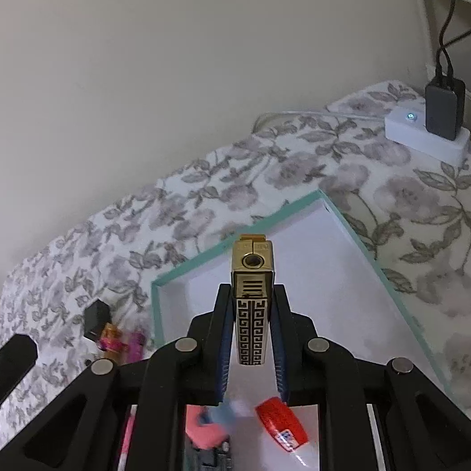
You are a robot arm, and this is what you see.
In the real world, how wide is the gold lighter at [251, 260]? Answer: I'd estimate 15 mm.
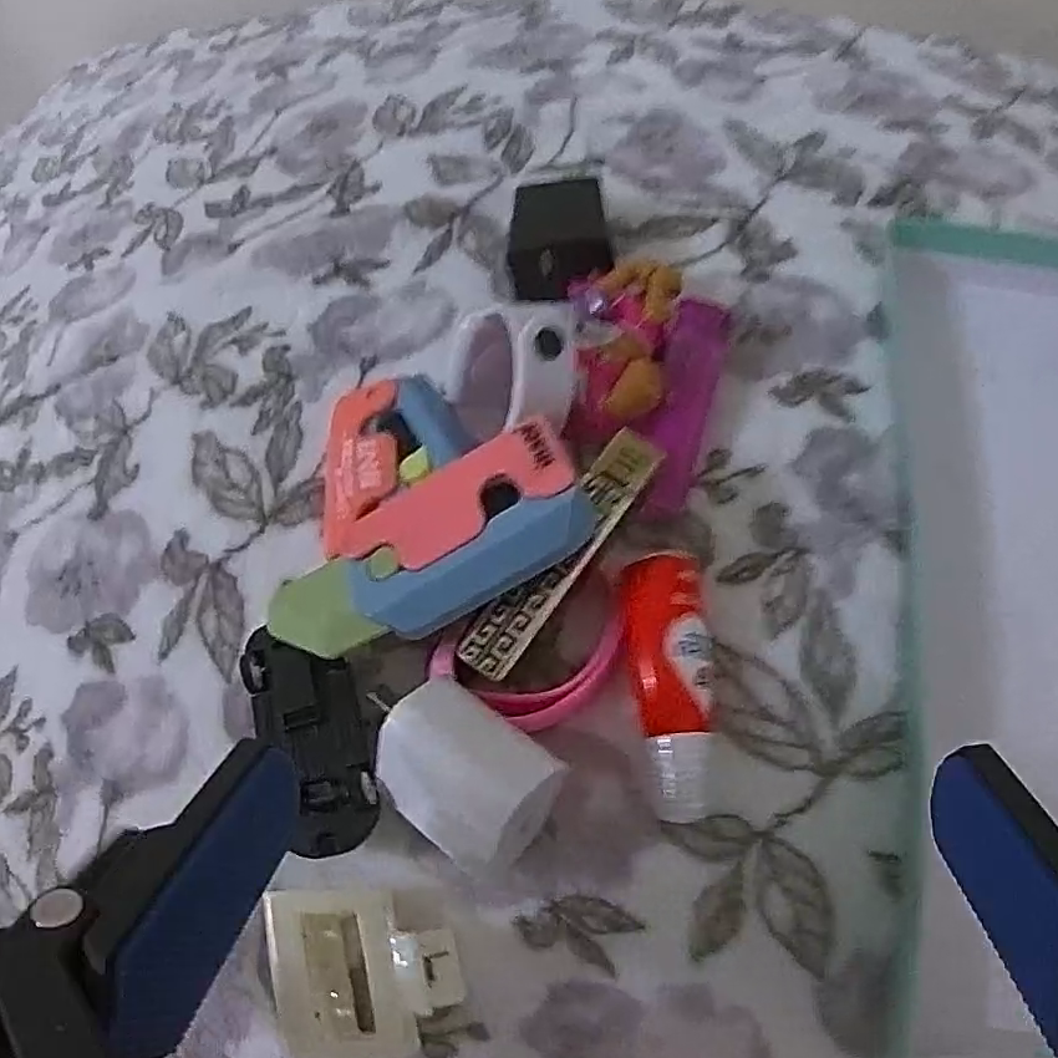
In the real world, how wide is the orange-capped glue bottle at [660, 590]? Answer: I'd estimate 21 mm.
